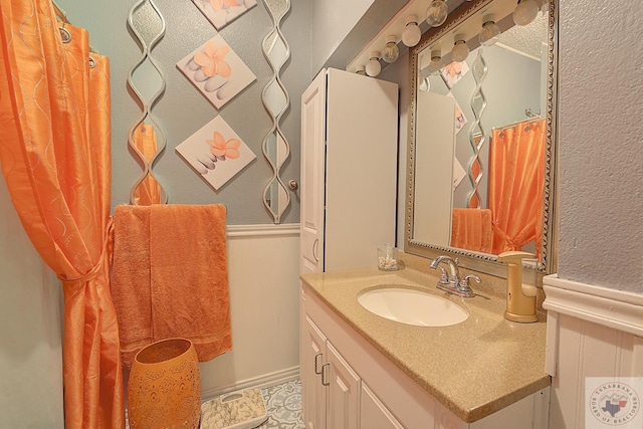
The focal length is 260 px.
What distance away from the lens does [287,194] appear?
1.59 meters

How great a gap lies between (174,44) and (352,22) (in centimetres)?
92

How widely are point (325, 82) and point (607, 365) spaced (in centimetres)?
124

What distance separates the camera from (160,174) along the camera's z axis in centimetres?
133

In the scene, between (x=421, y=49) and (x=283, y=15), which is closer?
(x=421, y=49)

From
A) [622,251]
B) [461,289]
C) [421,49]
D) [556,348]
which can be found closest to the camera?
[622,251]

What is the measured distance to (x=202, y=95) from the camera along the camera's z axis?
1389 mm

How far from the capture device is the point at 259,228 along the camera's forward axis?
1.53m

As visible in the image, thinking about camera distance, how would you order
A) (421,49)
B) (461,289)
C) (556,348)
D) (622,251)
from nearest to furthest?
1. (622,251)
2. (556,348)
3. (461,289)
4. (421,49)

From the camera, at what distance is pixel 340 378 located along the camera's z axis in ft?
2.79

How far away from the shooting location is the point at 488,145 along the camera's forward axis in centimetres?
91

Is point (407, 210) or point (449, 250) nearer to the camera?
point (449, 250)

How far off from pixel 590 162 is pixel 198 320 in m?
1.58

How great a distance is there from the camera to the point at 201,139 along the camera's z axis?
1388 mm

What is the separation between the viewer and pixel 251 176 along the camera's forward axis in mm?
1505

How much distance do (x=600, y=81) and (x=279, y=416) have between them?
1.72m

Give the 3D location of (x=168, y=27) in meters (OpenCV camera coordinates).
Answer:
(-0.79, -0.96, 1.32)

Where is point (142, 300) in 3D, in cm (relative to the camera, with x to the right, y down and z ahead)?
(-88, 42, 126)

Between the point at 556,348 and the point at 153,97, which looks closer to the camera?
the point at 556,348

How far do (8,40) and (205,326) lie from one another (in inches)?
51.0

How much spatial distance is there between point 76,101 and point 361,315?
4.42ft

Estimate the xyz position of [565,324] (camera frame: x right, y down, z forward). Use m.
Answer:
(0.46, 0.21, 0.49)

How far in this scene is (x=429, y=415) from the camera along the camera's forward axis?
504 mm
